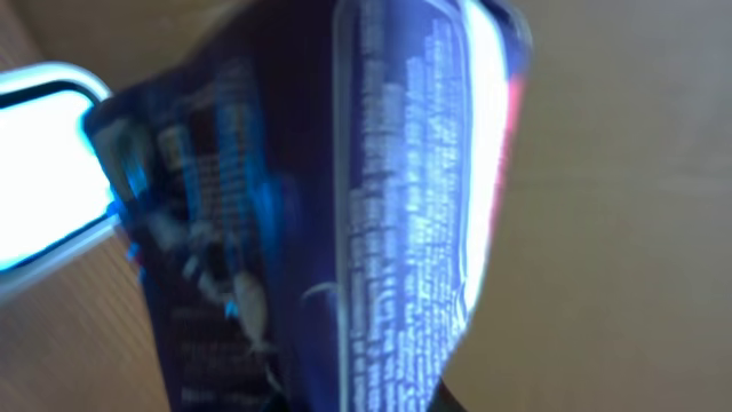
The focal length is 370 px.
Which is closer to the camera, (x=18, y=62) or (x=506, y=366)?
(x=18, y=62)

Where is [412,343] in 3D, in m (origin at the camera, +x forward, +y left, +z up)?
(0.065, -0.009, -0.025)

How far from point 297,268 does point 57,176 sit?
0.185m

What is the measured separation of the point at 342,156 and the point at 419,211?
0.055 ft

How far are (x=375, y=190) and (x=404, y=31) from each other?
0.090ft

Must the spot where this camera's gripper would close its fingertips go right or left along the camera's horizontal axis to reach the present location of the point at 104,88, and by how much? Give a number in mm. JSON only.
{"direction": "left", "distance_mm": 141}

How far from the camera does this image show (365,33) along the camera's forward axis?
0.203 ft

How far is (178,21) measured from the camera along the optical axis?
0.798 ft

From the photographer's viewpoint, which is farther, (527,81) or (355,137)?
(527,81)

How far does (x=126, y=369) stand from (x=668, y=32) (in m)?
0.434

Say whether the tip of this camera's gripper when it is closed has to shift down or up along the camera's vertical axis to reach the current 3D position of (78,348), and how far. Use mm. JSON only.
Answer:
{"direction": "down", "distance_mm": 66}

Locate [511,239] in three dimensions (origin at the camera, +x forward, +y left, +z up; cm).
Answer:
(28.1, -11.3, -2.7)

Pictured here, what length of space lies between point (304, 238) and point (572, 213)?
25.5 cm

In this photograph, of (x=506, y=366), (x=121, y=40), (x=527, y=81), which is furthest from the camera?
(x=506, y=366)

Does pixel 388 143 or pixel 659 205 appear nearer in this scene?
pixel 388 143

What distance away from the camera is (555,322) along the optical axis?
1.019 ft

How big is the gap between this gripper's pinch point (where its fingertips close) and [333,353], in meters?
0.031

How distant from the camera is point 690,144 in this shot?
0.233m

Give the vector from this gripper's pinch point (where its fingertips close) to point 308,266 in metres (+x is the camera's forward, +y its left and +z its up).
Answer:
(-0.028, 0.010, 0.024)

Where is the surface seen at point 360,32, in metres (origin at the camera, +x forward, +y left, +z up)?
(0.062, 0.000, 0.029)

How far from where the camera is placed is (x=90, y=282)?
26.9 centimetres

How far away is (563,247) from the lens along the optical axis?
0.912 feet

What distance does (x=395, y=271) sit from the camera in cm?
6.5

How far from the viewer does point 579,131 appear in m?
0.239

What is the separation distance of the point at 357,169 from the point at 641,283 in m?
0.314

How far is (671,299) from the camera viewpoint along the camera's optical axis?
28.5 centimetres

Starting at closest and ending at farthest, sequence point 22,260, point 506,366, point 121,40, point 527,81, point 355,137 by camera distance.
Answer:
point 355,137 → point 22,260 → point 527,81 → point 121,40 → point 506,366
